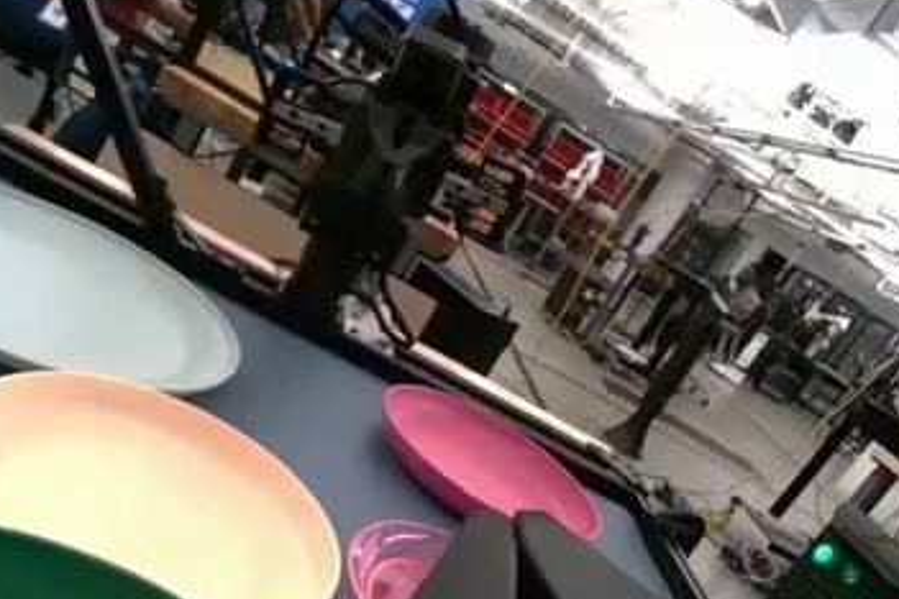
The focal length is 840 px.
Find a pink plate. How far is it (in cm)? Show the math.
Location: (464, 451)
Endpoints: (385, 402), (590, 539)
Size in the image = √((590 − 385)² + (539 − 402)²) = 247 px
True size ≈ 19.2 cm
Distance from the camera = focal length × true size / size in the image = 840 × 19.2 / 247 = 65.3 cm
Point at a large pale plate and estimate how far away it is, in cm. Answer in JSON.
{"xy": [8, 275], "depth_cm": 51.5}
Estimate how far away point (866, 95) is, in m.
4.17
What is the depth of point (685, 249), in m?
4.55
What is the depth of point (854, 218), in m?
4.28
